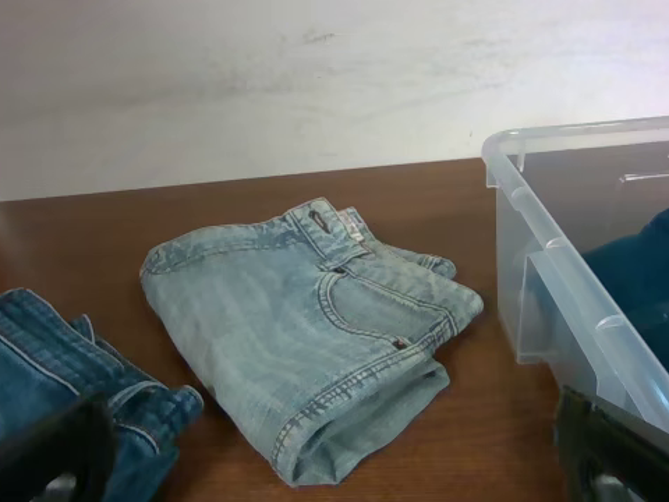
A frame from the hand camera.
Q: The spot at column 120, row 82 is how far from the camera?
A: 570 mm.
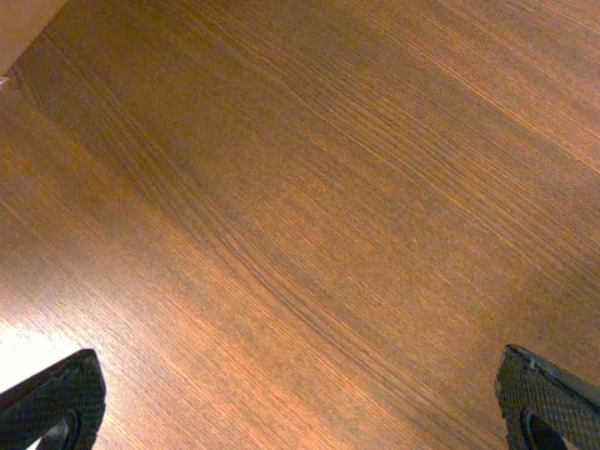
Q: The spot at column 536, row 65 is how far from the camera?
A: 380 mm.
